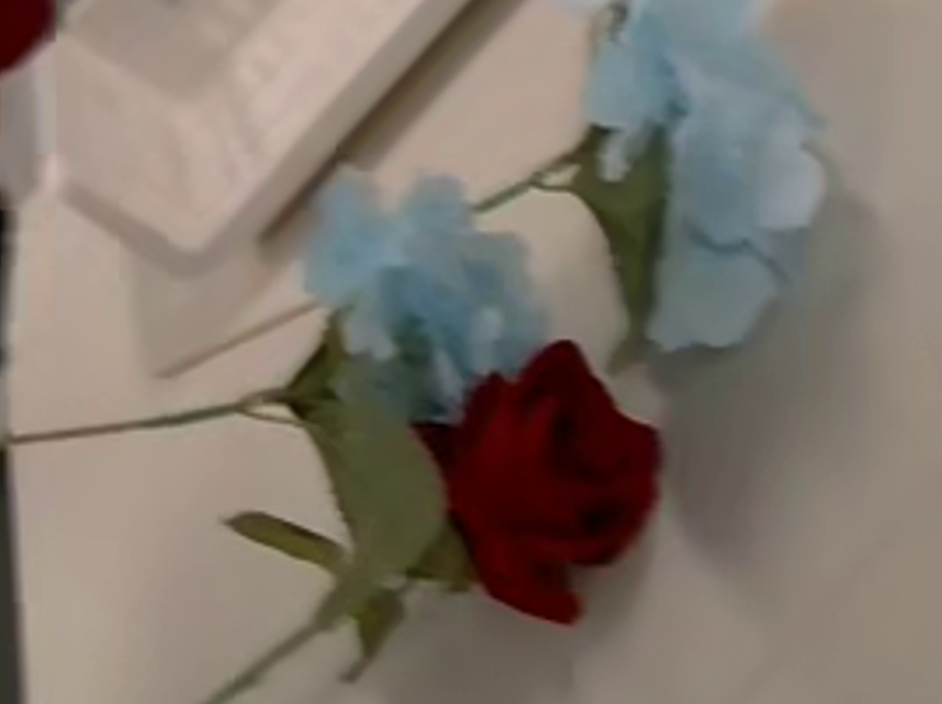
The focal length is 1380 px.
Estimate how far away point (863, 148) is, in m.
0.520
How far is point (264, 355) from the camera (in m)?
0.727
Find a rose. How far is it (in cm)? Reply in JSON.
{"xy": [534, 478], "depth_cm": 45.4}
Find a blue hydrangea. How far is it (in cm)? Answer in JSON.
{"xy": [425, 281], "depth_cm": 48.4}
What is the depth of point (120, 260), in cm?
92.4
